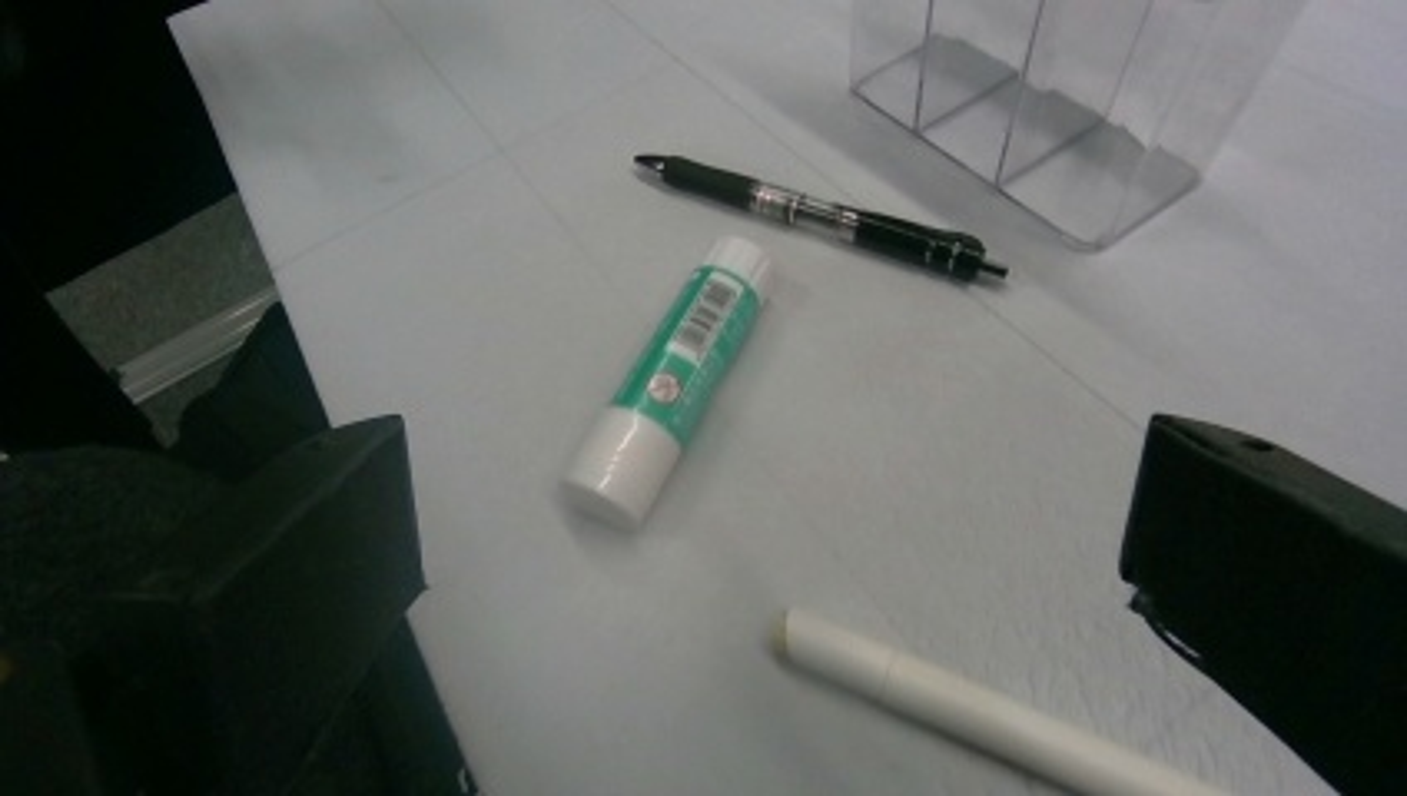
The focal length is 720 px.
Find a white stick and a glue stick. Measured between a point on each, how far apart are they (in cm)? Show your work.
White stick: at (1033, 741), depth ≈ 15.7 cm
Glue stick: at (628, 456), depth ≈ 19.5 cm
Gap in the image plane ≈ 11.0 cm
Depth gap = 19.5 - 15.7 = 3.8 cm
Total distance = sqrt(gap in the image plane^2 + depth gap^2) = sqrt(11.0^2 + 3.8^2) = 11.6 cm
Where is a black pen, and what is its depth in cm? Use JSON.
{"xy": [944, 253], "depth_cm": 23.7}
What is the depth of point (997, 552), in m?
0.19
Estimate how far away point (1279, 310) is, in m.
0.22
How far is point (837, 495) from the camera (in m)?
0.20
